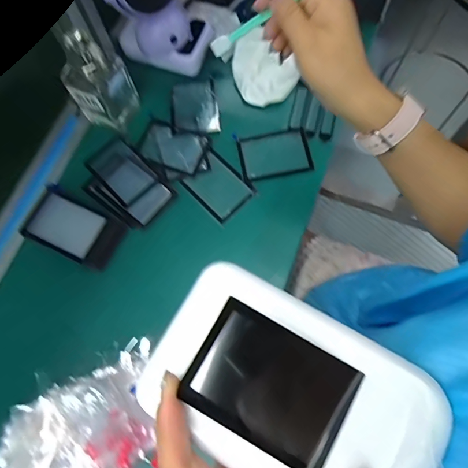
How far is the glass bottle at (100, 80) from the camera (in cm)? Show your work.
Endpoints: (66, 32), (127, 124)
True size ≈ 12.2 cm
Size in pixels = √((127 - 66)² + (124 - 32)²) = 110 px
Focal length ≈ 370 px
Depth = focal length · true size / size in pixels = 370 · 12.2 / 110 = 41.0 cm
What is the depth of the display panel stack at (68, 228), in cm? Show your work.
Endpoints: (34, 209), (114, 250)
True size ≈ 9.8 cm
Size in pixels = √((114 - 34)² + (250 - 209)²) = 90 px
Depth = focal length · true size / size in pixels = 370 · 9.8 / 90 = 40.3 cm
